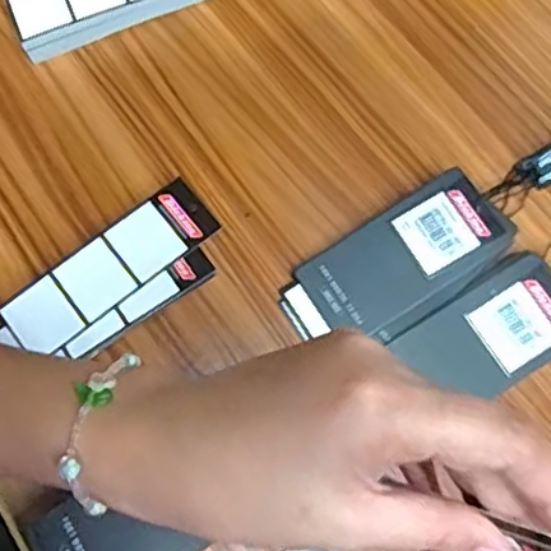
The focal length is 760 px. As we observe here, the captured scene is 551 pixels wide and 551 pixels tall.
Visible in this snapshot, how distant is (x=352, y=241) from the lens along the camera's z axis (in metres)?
0.427

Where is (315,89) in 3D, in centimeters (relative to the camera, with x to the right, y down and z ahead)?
(2.3, -11.4, 46.1)

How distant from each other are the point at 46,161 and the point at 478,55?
27.1cm

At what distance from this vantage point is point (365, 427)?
22.3cm

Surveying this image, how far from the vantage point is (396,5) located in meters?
0.482

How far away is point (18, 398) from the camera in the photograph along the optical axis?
267 millimetres

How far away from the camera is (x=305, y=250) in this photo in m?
0.428

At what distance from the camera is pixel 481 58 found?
18.72 inches

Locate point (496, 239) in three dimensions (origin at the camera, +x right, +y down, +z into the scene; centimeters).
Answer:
(11.5, -2.2, 42.4)

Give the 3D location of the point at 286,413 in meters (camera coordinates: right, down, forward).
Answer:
(0.002, 0.039, 0.232)

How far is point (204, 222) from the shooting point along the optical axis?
40.6 centimetres

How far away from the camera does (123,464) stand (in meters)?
0.251

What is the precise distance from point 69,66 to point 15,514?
253 millimetres

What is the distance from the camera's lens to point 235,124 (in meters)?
0.451

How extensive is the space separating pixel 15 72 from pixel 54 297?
0.150m
